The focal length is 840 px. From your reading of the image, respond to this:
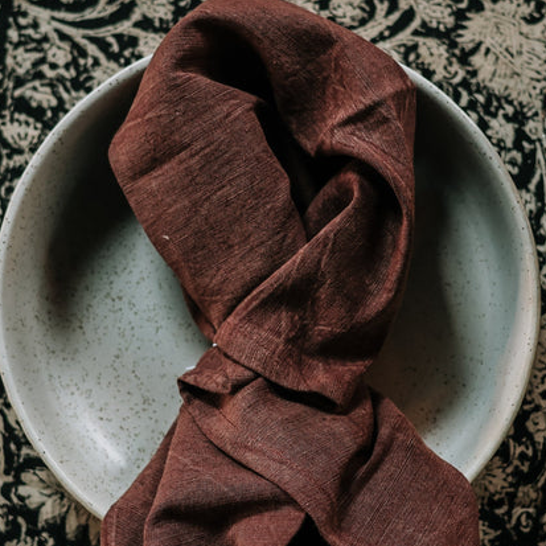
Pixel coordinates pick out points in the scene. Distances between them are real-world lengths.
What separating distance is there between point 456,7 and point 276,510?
0.34 metres

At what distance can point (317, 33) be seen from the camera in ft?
1.35

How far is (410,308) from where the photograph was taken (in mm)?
471

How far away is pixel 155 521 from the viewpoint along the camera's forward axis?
0.38m

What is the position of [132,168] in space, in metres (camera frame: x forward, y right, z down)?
(0.40, -0.07, -0.05)

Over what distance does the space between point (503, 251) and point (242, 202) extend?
0.15 metres

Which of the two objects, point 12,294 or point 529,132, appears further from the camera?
point 529,132

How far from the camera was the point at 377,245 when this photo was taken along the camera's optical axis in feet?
1.34

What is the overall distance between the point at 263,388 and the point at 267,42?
0.17 m

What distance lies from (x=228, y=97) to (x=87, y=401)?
187 mm

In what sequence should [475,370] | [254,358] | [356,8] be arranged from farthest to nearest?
[356,8], [475,370], [254,358]

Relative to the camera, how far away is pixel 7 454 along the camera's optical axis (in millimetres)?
492

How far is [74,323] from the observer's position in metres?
0.47

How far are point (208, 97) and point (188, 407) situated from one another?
15 centimetres

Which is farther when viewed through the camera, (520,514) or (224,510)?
(520,514)

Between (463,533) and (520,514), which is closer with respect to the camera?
(463,533)

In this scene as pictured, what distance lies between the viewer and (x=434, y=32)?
1.75 feet

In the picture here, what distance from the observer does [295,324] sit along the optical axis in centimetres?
39

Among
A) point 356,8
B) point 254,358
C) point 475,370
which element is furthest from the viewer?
point 356,8

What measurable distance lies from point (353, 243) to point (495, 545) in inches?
8.6

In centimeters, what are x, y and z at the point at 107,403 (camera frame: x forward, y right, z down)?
(47, -9, 7)

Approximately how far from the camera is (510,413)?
0.43 meters

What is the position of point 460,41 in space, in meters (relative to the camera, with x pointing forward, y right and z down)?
(0.53, 0.12, -0.14)
